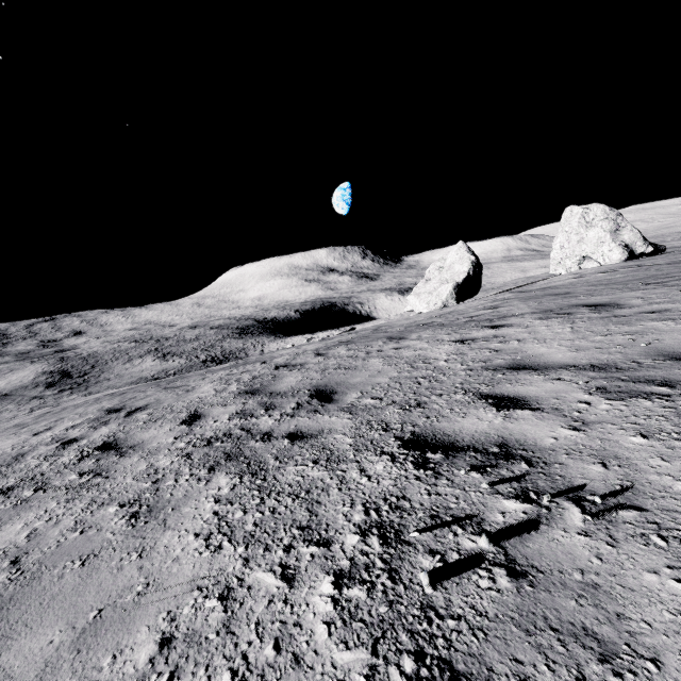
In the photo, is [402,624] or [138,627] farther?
[138,627]

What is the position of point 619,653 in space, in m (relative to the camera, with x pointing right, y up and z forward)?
(0.87, -0.97, 1.06)

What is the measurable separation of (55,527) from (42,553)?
1.18 feet

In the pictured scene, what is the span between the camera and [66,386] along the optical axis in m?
59.2

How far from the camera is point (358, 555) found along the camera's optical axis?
1.68 meters

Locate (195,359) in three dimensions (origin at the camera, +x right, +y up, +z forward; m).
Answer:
(-29.54, -3.79, 69.25)

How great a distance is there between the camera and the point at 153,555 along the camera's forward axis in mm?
2006

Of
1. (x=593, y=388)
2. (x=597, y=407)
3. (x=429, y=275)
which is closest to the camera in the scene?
(x=597, y=407)

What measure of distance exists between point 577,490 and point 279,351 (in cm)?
2028

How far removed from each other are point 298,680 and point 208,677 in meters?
0.35

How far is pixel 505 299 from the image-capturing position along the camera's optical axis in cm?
1268

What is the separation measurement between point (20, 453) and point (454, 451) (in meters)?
6.24

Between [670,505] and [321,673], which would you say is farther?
[670,505]

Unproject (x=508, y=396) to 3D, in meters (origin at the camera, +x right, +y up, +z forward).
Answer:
(1.63, -0.54, 3.31)

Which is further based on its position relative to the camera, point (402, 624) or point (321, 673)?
point (402, 624)

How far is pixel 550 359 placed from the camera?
13.7 feet

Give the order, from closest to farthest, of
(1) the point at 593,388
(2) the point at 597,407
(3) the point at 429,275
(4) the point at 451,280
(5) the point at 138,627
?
(5) the point at 138,627 → (2) the point at 597,407 → (1) the point at 593,388 → (4) the point at 451,280 → (3) the point at 429,275

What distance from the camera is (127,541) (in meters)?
2.21

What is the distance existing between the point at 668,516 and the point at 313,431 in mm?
2607

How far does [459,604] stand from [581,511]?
818 millimetres

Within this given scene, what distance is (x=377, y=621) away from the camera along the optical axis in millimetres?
1320

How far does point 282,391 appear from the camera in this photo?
5508 millimetres

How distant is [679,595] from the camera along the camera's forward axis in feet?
3.90
